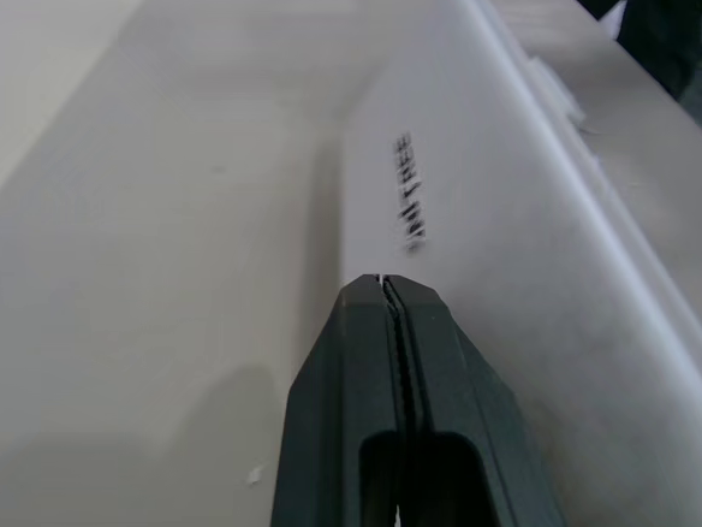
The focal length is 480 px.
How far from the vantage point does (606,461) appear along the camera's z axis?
72 mm

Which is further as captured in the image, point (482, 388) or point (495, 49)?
point (495, 49)

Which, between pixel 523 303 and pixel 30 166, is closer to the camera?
pixel 523 303

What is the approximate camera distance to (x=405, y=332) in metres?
0.072

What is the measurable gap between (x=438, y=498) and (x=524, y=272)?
4.6cm

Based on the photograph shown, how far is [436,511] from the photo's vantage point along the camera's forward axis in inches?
2.50

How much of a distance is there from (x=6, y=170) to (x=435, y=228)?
23.3 centimetres

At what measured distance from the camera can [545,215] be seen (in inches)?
3.58

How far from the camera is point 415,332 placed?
7.1cm

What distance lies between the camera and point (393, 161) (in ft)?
0.496

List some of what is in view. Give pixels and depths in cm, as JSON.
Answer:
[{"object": "lid", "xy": [506, 235], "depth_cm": 9.7}]

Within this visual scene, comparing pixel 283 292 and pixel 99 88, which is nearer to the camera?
pixel 283 292

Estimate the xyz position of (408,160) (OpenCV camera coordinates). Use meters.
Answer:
(0.017, -0.030, 0.140)

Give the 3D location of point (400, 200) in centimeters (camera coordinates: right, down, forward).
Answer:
(1.4, -1.8, 13.6)

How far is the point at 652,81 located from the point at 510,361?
11.95 inches

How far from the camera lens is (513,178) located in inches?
3.96

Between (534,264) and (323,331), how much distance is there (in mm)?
43

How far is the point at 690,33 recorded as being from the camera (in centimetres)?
88.7
